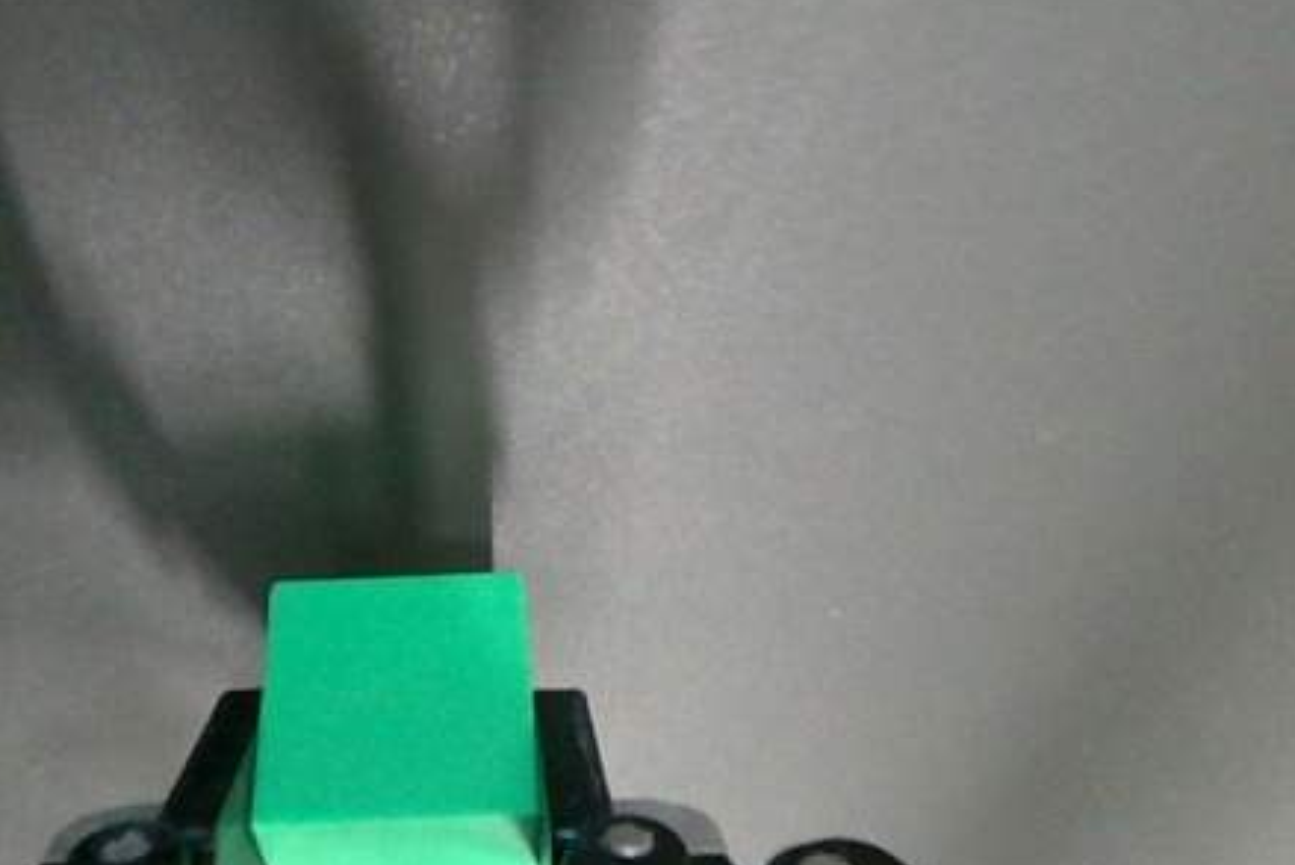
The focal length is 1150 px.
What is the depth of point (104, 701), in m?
0.186
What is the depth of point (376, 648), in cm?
14.6
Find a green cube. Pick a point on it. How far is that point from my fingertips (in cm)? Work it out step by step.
Where the fingertips would meet: pixel (406, 805), depth ~ 16.4 cm
Green cube: pixel (399, 748), depth ~ 13.6 cm
Forward = object depth - fingertip depth = 13.6 - 16.4 = -2.8 cm
Right of the fingertips ~ 0.1 cm
Down from the fingertips ~ -1.7 cm
Straight-line distance = sqrt(forward**2 + right**2 + down**2) = sqrt((-2.8)**2 + 0.1**2 + (-1.7)**2) = 3.3 cm
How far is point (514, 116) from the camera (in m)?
0.125
